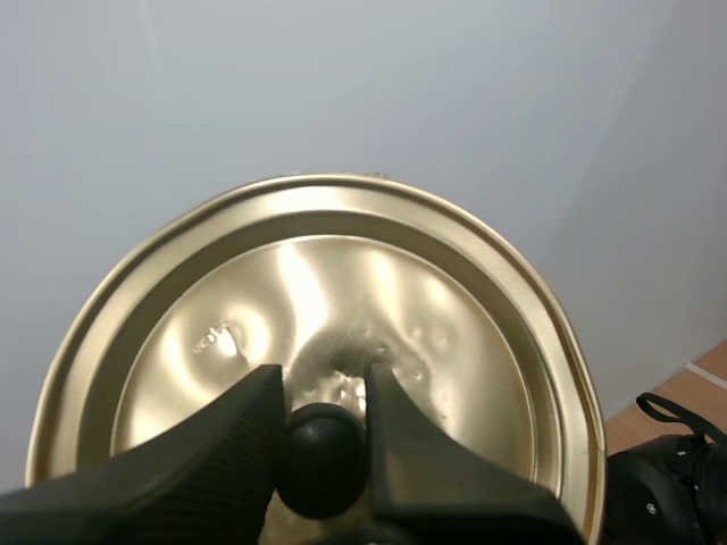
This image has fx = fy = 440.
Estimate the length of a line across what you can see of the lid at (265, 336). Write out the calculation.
Physical span ≈ 15.7 cm
Opposite edges: (77, 317), (586, 370)
Apparent span = √((586 - 77)² + (370 - 317)²) = 512 px
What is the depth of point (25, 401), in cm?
38.4
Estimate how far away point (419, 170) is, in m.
0.431
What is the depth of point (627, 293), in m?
0.583
